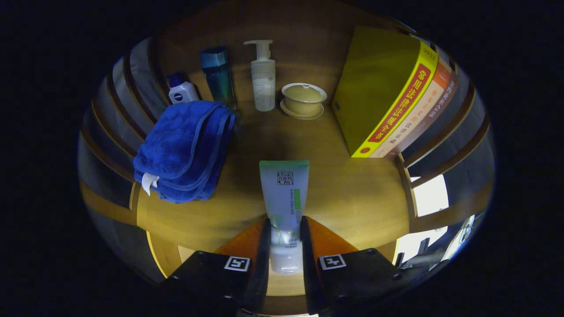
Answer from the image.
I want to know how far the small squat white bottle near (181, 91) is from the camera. 20 cm.
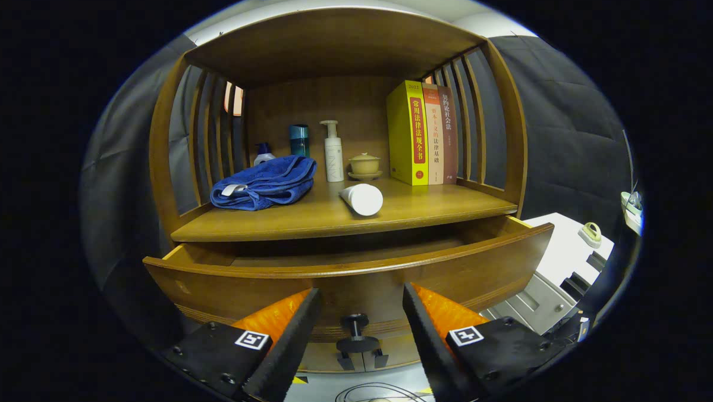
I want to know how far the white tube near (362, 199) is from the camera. 23 cm.
